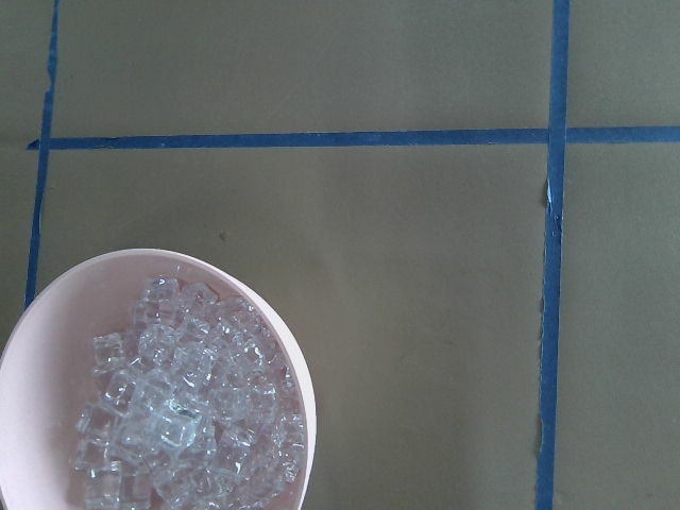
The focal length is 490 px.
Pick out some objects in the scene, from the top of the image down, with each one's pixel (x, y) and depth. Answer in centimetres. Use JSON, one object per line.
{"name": "clear plastic ice cube", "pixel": [160, 288], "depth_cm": 32.9}
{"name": "clear plastic ice cube", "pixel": [194, 295], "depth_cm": 33.0}
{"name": "clear plastic ice cube", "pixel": [193, 329], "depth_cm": 32.7}
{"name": "clear plastic ice cube", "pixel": [157, 342], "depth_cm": 33.0}
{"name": "clear plastic ice cube", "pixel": [107, 349], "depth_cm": 34.3}
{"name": "pink bowl", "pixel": [47, 361], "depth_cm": 32.3}
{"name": "clear plastic ice cube", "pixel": [193, 363], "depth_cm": 31.9}
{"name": "clear plastic ice cube", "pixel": [102, 375], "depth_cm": 34.1}
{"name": "clear plastic ice cube", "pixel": [153, 389], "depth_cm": 32.1}
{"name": "clear plastic ice cube", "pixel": [118, 393], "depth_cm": 33.2}
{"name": "clear plastic ice cube", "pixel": [97, 420], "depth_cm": 33.6}
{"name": "clear plastic ice cube", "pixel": [177, 429], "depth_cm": 30.2}
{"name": "clear plastic ice cube", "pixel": [90, 453], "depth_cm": 33.4}
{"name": "clear plastic ice cube", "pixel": [102, 489], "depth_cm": 33.1}

